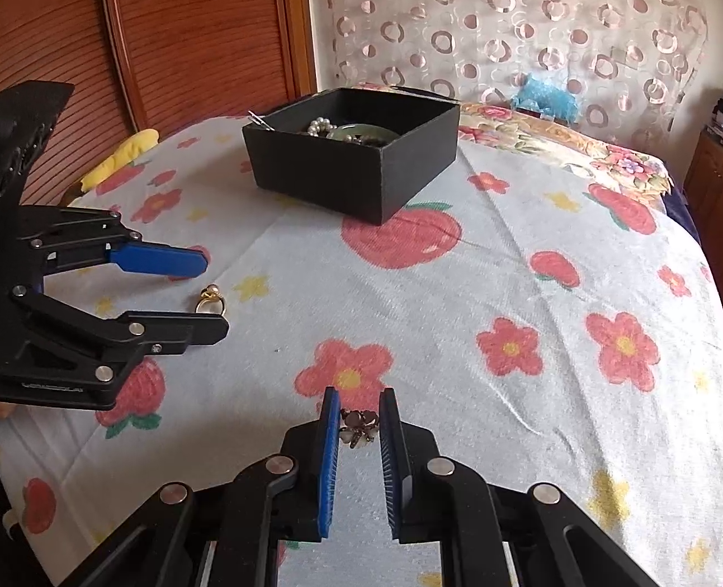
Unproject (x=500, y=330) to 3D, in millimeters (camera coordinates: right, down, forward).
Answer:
(70, 18, 164)

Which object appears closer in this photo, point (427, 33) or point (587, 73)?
point (587, 73)

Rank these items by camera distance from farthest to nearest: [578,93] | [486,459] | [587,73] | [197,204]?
[578,93] → [587,73] → [197,204] → [486,459]

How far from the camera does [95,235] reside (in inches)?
5.73

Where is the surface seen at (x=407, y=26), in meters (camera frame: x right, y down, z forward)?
(0.275, -1.594, 1.580)

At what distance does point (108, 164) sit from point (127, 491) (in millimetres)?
685

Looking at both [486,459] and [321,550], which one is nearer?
[321,550]

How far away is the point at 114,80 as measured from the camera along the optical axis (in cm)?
61.9

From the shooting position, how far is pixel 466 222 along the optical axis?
226mm

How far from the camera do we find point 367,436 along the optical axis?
0.123 meters

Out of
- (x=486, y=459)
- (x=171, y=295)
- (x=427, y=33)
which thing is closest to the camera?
(x=486, y=459)

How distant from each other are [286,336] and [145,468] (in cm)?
9.7

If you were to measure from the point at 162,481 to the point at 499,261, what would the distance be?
8.47 inches

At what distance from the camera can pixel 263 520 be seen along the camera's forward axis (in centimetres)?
5.7

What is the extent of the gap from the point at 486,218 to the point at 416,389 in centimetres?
14.2

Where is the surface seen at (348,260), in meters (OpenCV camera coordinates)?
(-0.008, -0.020, 0.204)

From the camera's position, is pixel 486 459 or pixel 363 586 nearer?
pixel 363 586

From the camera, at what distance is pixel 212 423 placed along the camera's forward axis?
13.7 centimetres

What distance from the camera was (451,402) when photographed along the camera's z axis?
13.9 cm

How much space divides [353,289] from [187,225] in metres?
0.157

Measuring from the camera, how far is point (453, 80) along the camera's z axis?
1724 mm

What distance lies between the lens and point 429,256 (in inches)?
8.00

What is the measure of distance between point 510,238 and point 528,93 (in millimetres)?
1930
